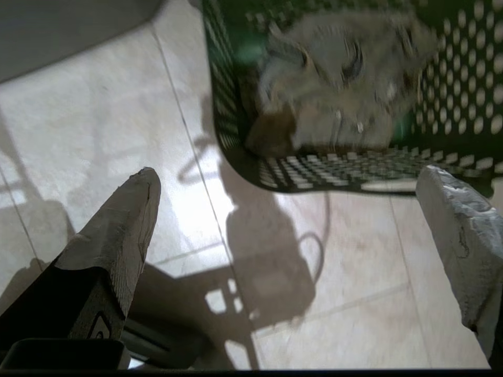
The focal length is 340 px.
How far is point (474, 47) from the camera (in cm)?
46.7
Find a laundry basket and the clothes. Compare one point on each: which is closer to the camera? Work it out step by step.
Laundry basket: at (502, 78), depth ~ 42.9 cm
Clothes: at (339, 78), depth ~ 53.1 cm
Depths: 42.9 < 53.1
Closer to the camera: laundry basket
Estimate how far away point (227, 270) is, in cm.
64.5
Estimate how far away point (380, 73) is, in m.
0.557
